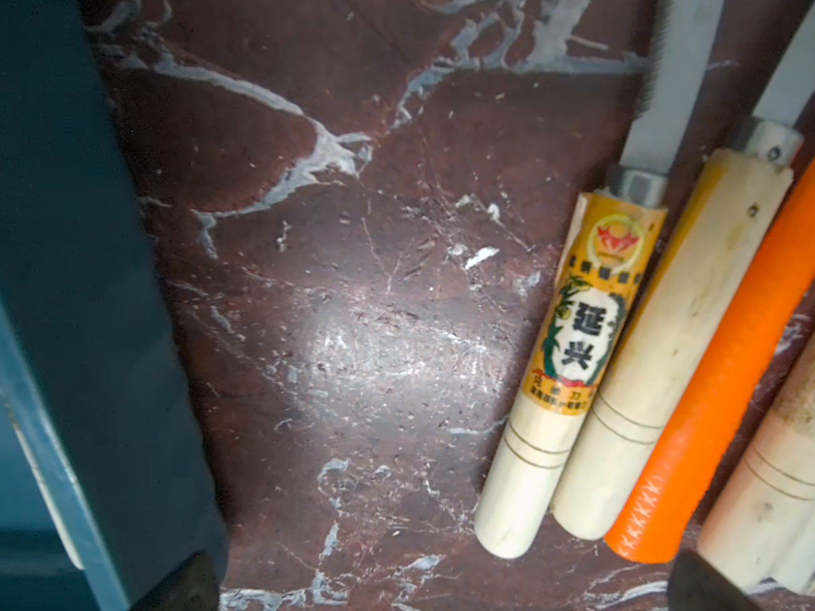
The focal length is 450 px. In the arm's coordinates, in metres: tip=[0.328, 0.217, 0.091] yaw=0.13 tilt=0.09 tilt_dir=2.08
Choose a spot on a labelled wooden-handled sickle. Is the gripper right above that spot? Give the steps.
Labelled wooden-handled sickle: at (565, 352)
Spot straight below the gripper: (451, 379)
Gap right in the image ≈ 0.036 m
Gap up in the image ≈ 0.022 m
Image right, in the arm's axes = (cos(yaw), sin(yaw)) = (cos(0.13), sin(0.13)) = (0.992, 0.130)
Image up, in the arm's axes = (-sin(yaw), cos(yaw)) = (-0.130, 0.992)
Move = gap right * image right + gap up * image up = 0.036 * (0.992, 0.130) + 0.022 * (-0.130, 0.992) = (0.033, 0.027) m
Target = tip + move = (0.328, 0.217) + (0.033, 0.027) = (0.361, 0.244) m
Length of the move = sqrt(0.033^2 + 0.027^2) = 0.043 m
Lined up (within 0.02 m)? 0.043 >= 0.02, so no
